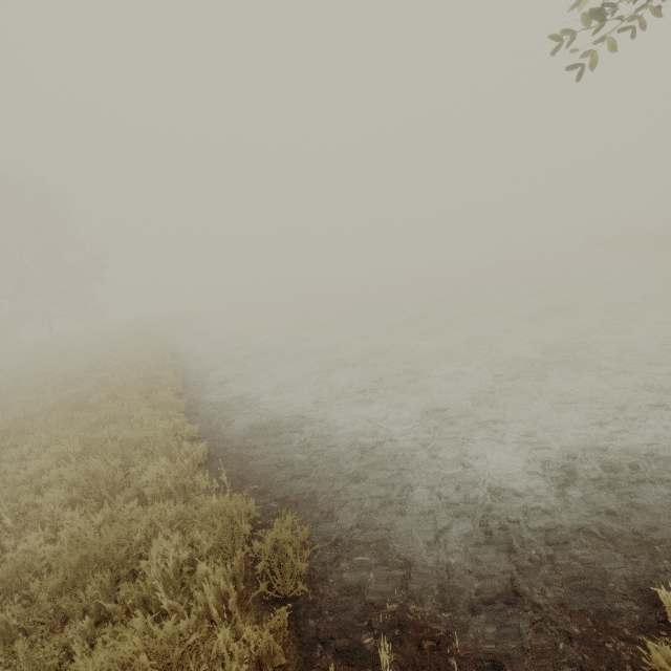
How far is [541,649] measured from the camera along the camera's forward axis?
2432mm

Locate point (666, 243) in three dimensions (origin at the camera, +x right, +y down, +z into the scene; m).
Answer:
(24.08, -6.68, 24.42)

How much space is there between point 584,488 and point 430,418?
2565mm

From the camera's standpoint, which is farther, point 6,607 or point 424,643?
point 6,607

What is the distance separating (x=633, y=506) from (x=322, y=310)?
2239 centimetres

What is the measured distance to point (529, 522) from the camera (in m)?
3.56

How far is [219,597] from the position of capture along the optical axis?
3.03 meters

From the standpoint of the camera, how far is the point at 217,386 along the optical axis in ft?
33.1

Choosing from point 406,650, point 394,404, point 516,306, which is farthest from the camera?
point 516,306

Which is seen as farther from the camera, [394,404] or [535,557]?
[394,404]

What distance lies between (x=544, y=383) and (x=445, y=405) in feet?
7.52

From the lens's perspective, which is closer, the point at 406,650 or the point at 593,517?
the point at 406,650

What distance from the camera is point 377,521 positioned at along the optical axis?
12.8 feet

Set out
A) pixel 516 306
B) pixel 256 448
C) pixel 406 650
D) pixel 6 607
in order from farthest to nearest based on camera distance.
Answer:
1. pixel 516 306
2. pixel 256 448
3. pixel 6 607
4. pixel 406 650

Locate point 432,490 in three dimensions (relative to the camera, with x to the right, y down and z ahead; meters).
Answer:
(1.24, 1.97, 4.28)

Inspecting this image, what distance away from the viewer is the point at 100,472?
15.9ft

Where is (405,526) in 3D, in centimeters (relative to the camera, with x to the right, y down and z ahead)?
(78, 214, 375)

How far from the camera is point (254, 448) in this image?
19.8ft

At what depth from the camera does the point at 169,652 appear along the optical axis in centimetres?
244
